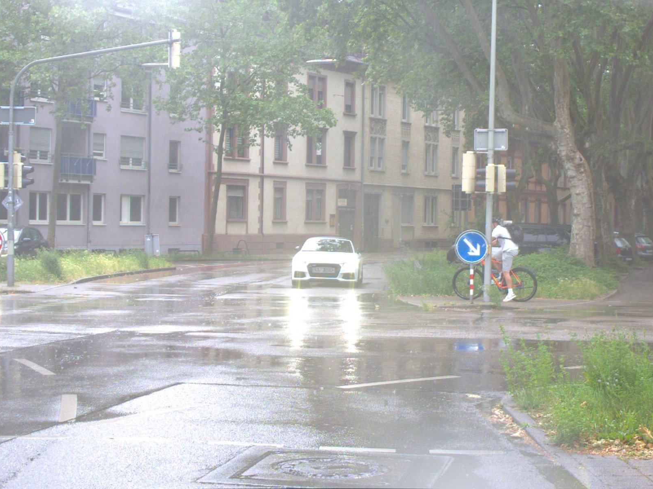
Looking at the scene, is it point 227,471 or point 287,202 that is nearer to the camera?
point 227,471

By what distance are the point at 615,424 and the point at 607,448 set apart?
488 mm

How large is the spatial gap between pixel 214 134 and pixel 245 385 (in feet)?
199

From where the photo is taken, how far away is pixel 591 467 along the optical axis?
28.8ft

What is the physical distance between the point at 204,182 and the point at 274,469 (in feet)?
210

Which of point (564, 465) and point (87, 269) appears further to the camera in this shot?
point (87, 269)

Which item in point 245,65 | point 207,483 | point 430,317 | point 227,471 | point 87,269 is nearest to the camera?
point 207,483

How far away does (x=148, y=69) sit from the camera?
55252 millimetres

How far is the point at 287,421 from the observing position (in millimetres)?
10480

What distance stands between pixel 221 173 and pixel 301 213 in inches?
322

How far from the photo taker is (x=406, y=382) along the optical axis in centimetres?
2764

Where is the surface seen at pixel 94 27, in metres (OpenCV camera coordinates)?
(-8.34, -7.76, 50.20)

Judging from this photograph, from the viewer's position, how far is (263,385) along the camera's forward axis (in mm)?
12553

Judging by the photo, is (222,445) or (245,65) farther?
(245,65)

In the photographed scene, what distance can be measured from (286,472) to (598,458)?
2.10m

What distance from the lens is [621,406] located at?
10.3 metres

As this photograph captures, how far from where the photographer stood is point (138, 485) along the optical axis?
793 cm

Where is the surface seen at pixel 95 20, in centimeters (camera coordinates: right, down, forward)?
(-869, -836, 5240)

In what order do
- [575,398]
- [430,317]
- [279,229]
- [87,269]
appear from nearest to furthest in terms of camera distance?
1. [575,398]
2. [430,317]
3. [87,269]
4. [279,229]

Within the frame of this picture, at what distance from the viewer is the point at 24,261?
32.4 m

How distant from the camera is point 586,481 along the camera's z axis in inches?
326

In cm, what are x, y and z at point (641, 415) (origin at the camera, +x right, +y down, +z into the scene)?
(228, 123, 1014)

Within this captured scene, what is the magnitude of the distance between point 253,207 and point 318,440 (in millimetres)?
66818
